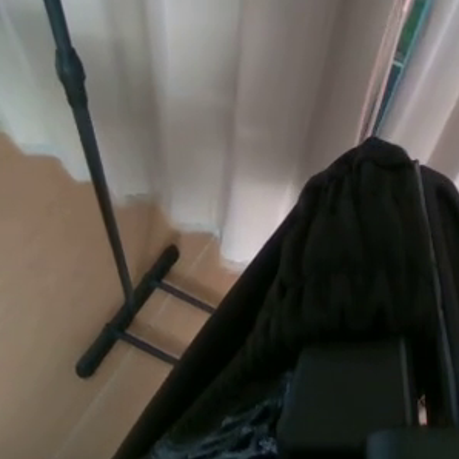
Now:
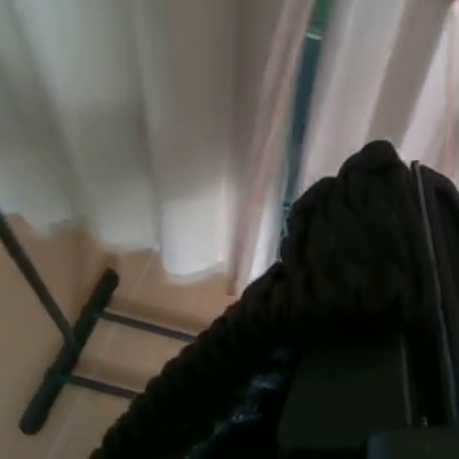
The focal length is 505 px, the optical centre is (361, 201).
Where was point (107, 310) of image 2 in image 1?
[164, 281]
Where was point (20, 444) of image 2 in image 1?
[73, 385]
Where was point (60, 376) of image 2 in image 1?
[116, 332]
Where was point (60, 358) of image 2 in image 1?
[119, 315]
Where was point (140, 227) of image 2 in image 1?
[207, 211]
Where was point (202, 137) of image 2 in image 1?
[280, 140]
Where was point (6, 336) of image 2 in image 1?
[76, 287]
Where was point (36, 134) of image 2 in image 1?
[136, 114]
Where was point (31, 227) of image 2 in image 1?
[112, 195]
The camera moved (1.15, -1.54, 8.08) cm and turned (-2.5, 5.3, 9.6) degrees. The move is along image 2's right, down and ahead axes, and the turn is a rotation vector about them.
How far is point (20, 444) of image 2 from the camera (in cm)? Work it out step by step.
Match in image 1: (73, 385)
Lens distortion: too large to triangulate
Depth: about 107.5 cm
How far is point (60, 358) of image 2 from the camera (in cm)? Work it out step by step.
Match in image 1: (119, 315)
Lens distortion: small
Corrected for the turn = (119, 315) rotated by (2.5, -5.3, -9.6) degrees = (84, 341)
Disparity in x = 84 - 60 = 24 px
Pixels from centre = 84 - 361 = -277 px
Depth = (focal length * move right - pixels from centre * move ahead) / disparity = (505 * 1.15 - (-277) * 8.08) / 24 = (580.75 - (-2238.16)) / 24 = 2818.91 / 24 = 117.5 cm
